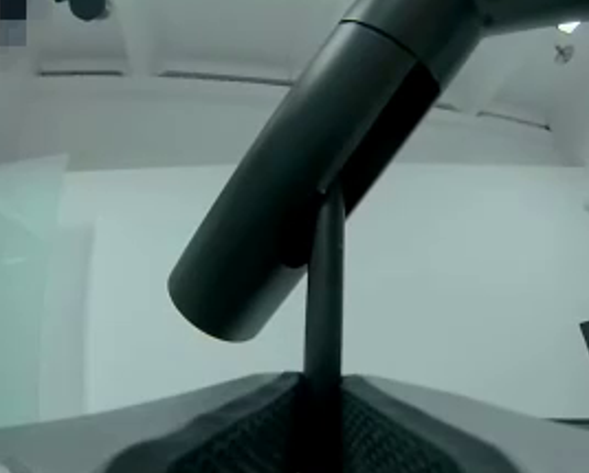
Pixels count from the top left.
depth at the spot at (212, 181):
203.3 cm
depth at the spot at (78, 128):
218.8 cm
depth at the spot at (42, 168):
145.4 cm
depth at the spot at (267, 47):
251.9 cm
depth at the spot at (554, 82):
269.6 cm
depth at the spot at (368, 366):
163.7 cm
